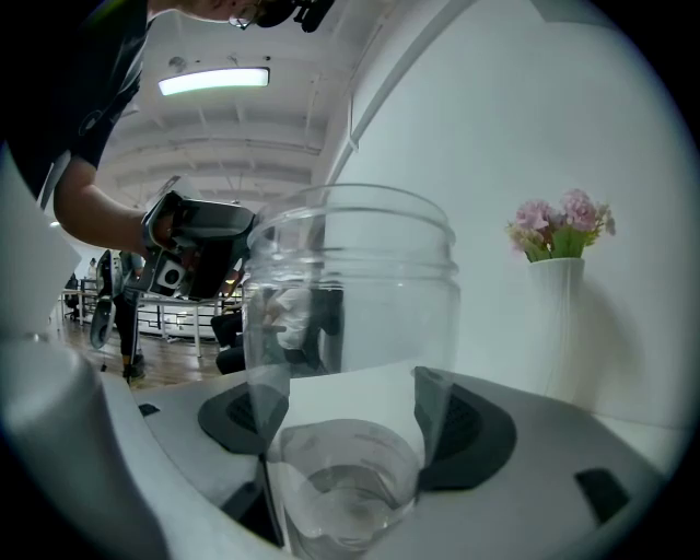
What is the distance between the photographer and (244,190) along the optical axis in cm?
382.3

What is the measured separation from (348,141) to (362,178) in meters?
0.452

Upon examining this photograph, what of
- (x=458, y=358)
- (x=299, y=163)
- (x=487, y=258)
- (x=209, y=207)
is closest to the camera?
(x=209, y=207)

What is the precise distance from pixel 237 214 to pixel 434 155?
0.591 metres

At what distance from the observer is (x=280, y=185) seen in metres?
3.645

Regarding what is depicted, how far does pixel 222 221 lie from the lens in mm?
126

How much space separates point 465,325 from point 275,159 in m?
4.029

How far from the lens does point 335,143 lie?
1660mm

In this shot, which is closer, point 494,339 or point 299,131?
point 494,339

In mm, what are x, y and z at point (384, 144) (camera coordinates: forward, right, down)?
(708, 173, -711)

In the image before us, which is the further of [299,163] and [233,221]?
[299,163]

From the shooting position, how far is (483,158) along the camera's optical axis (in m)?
0.281

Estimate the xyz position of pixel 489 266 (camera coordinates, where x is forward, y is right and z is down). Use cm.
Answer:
(29.9, 30.2, -3.3)

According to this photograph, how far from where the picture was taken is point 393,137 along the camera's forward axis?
0.636 metres

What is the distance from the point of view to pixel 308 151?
2376 mm

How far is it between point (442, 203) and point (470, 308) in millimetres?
303

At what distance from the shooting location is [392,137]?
644mm

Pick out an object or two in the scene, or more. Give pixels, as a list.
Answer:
- cup (350, 329)
